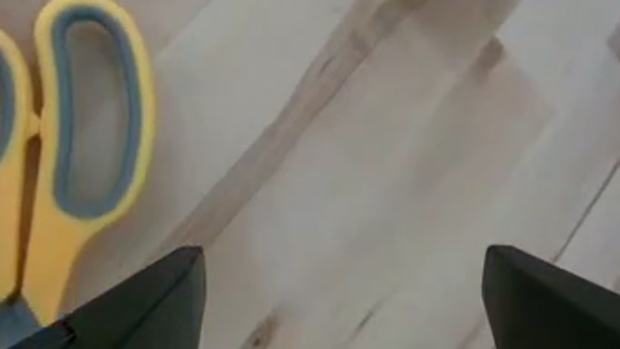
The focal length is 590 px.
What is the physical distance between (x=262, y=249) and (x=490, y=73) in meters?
0.12

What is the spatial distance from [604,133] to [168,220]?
0.20 m

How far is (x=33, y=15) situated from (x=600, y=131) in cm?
23.5

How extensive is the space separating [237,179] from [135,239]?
3.9 cm

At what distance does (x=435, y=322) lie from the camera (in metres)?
0.23

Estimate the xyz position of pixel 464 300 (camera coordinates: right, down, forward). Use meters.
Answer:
(0.061, 0.050, 0.237)

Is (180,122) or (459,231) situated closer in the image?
(180,122)

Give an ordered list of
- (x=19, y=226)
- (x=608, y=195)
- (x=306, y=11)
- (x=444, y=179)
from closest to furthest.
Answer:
(x=19, y=226), (x=306, y=11), (x=444, y=179), (x=608, y=195)

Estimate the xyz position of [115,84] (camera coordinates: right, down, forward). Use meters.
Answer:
(-0.063, -0.029, 0.187)

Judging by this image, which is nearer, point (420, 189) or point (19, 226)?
point (19, 226)

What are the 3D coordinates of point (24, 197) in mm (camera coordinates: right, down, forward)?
(-85, 7, 172)

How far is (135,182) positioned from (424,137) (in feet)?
0.37

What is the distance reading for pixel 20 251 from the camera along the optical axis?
0.17m

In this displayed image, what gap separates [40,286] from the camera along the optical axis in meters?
0.17

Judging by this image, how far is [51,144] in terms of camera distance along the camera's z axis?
0.17 meters

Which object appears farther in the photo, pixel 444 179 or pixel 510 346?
pixel 444 179

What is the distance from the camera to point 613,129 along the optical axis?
26.9 cm

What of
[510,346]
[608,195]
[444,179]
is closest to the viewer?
[510,346]

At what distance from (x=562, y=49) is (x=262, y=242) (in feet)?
0.52

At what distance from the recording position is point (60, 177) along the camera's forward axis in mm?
173

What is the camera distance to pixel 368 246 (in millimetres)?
222

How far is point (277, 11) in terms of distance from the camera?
21.0cm

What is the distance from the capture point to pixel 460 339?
0.24 metres
